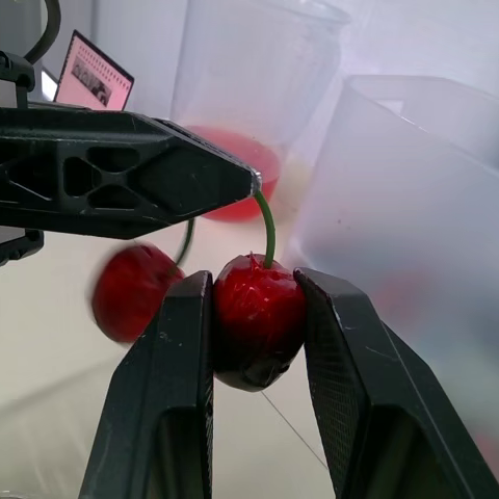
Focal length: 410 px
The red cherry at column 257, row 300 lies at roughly 3.2 in from the camera.
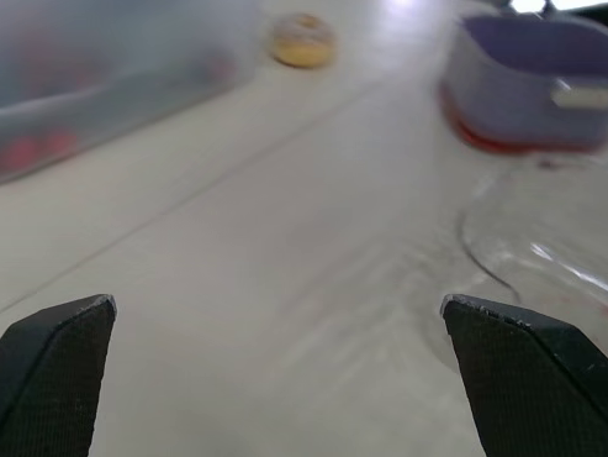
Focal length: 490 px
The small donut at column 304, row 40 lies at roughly 21.2 in from the camera.
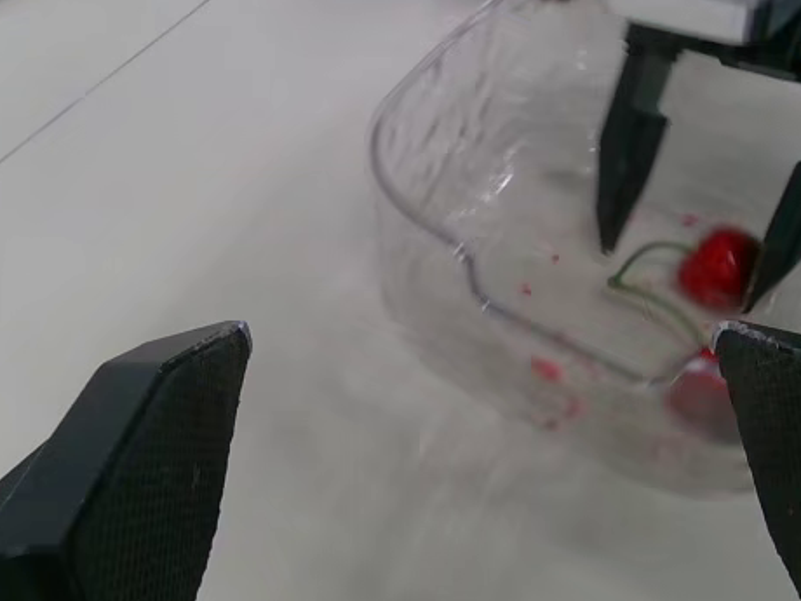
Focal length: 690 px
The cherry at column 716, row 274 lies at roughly 8.9 in from the camera.
